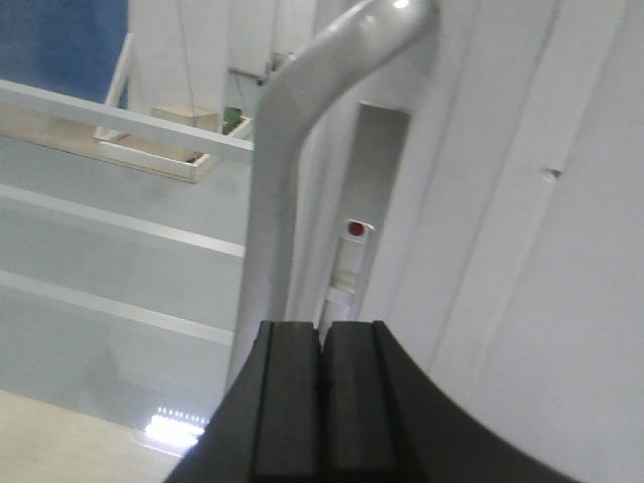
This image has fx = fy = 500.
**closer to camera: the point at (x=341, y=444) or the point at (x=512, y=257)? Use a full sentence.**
Between the point at (x=341, y=444) and the point at (x=512, y=257), the lens is nearest to the point at (x=341, y=444).

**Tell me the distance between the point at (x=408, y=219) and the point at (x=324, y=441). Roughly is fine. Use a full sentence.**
distance from the point at (x=408, y=219) to the point at (x=324, y=441) is roughly 8 inches

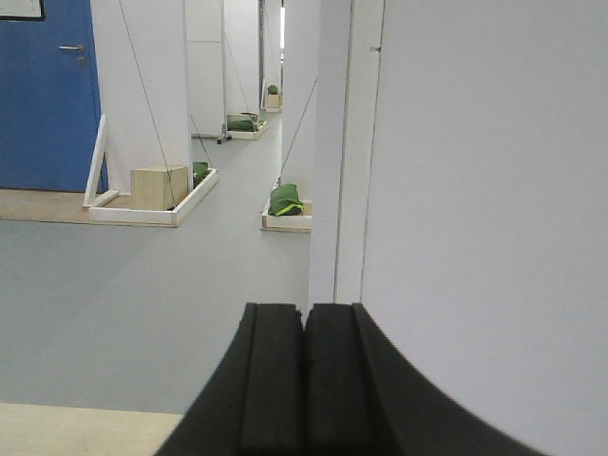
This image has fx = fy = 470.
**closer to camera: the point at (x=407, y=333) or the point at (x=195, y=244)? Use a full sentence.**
Between the point at (x=407, y=333) and the point at (x=195, y=244), the lens is nearest to the point at (x=407, y=333).

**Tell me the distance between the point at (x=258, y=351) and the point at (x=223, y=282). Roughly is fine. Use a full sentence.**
distance from the point at (x=258, y=351) to the point at (x=223, y=282) is roughly 85 inches

